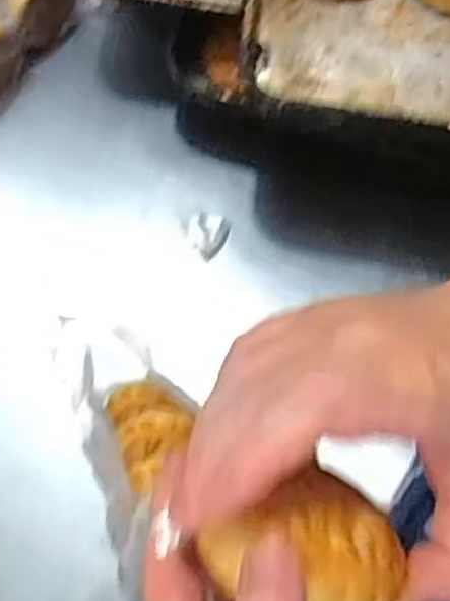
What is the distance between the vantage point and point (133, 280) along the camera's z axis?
0.666m

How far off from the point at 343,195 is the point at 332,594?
0.432 metres

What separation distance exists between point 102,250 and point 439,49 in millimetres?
321

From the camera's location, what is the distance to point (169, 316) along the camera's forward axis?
2.162ft

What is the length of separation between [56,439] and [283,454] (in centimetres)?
40.0

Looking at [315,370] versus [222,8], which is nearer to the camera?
[315,370]

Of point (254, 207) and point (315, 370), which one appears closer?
point (315, 370)

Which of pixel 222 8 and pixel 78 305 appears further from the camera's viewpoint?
pixel 78 305

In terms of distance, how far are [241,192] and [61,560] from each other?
0.305 m

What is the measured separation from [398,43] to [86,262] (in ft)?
1.026

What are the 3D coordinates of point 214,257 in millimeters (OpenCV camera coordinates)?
(-8, -37, 657)

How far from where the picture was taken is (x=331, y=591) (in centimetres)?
26.0

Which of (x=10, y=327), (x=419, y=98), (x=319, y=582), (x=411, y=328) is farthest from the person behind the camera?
(x=10, y=327)

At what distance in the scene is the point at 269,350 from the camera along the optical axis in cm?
29.1

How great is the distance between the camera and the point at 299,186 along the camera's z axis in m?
0.649

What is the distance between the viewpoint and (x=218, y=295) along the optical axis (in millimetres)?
657

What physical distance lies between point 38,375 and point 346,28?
35.9 cm

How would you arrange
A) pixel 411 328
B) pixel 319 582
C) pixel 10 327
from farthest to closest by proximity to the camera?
pixel 10 327
pixel 411 328
pixel 319 582

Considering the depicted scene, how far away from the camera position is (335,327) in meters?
0.281

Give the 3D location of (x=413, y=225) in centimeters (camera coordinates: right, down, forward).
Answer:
(16.0, -6.4, 65.1)

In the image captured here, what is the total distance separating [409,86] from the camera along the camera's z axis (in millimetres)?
537

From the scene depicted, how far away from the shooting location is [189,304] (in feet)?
2.162

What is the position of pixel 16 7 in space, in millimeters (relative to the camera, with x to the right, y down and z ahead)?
(-176, -246, 627)
